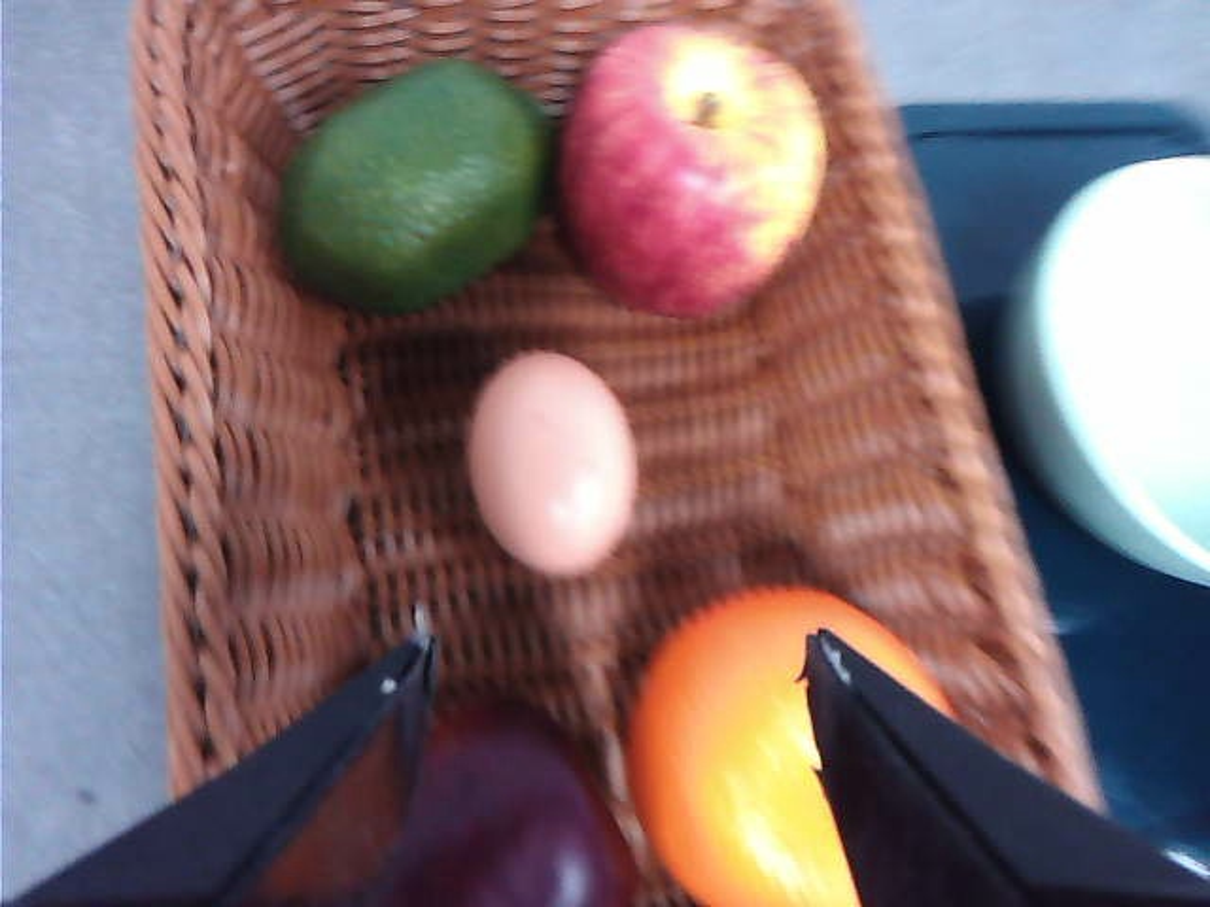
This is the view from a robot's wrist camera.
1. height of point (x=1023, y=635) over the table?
2.6 inches
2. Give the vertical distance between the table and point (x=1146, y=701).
0.0 inches
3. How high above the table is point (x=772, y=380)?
0.6 inches
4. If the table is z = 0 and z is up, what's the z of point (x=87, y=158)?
0.0 inches
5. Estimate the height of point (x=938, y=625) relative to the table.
1.9 inches
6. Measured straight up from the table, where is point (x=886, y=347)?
2.1 inches
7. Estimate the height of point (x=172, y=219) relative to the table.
2.5 inches
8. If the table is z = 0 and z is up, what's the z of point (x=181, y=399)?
2.6 inches
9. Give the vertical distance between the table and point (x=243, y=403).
2.1 inches
